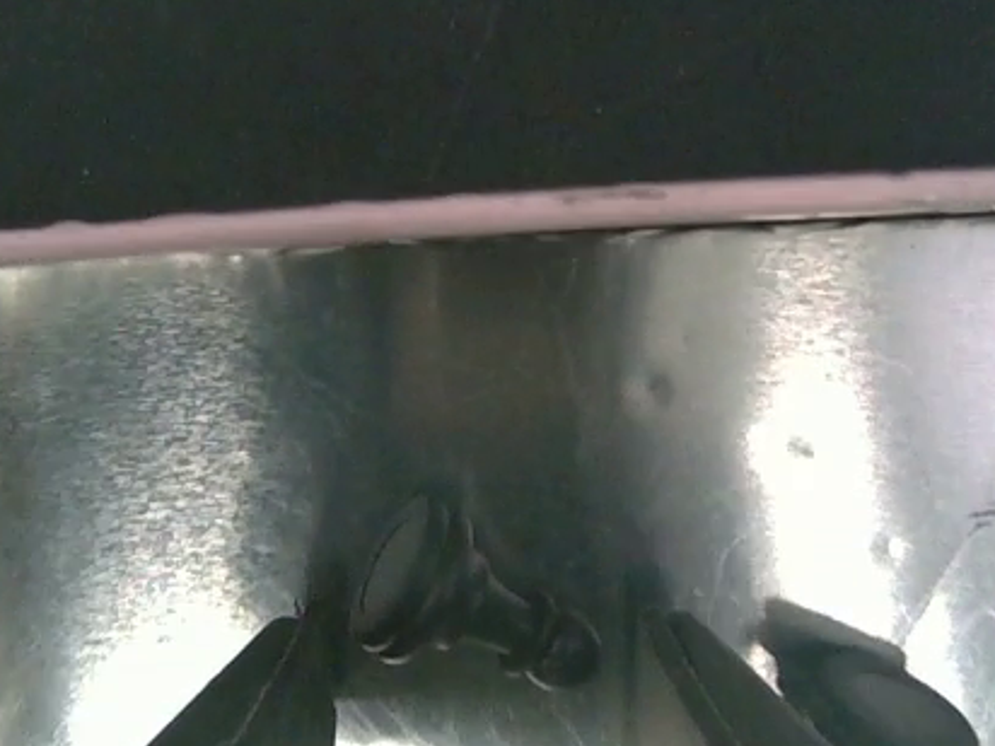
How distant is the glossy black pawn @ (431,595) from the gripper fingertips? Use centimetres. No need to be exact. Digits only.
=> 1
